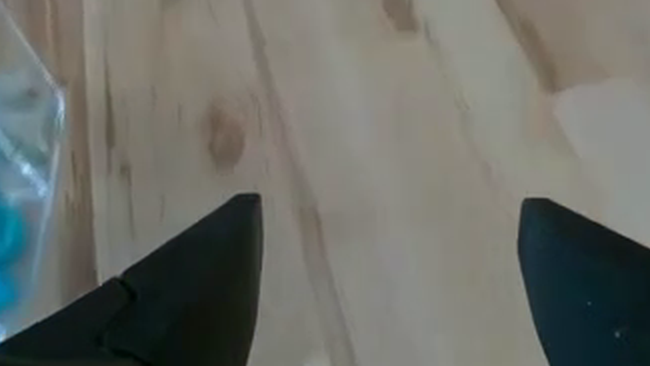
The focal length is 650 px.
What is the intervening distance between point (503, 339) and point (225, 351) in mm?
198

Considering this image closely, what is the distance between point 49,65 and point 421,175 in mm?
208

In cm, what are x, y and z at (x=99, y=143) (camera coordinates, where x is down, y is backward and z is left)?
(-2.0, -32.0, 11.1)

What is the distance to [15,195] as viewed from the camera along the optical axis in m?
0.291

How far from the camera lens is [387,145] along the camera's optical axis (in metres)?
0.308

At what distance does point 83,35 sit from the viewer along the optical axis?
35.4 cm

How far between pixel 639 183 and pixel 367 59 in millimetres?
142

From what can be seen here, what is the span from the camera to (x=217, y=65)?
33.8 centimetres

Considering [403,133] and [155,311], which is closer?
[155,311]

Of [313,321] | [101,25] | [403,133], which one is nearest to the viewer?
[313,321]

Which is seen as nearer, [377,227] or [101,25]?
[377,227]

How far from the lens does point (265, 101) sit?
1.064 feet

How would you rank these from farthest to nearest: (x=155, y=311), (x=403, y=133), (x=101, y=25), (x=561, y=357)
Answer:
(x=101, y=25) > (x=403, y=133) > (x=561, y=357) > (x=155, y=311)

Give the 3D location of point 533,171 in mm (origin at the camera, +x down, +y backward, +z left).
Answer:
(-6, -295, -95)

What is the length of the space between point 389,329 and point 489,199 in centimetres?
7.4

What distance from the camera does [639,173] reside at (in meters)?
0.290

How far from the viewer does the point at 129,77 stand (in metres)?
0.338

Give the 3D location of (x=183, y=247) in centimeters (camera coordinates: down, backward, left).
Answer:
(0.8, -8.5, 1.8)

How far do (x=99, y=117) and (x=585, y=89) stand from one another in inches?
9.57

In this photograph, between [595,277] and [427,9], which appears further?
[427,9]

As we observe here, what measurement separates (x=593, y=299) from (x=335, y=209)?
21.3 centimetres

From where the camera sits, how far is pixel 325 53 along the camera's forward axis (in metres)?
0.336

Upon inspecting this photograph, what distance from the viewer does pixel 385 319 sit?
270mm
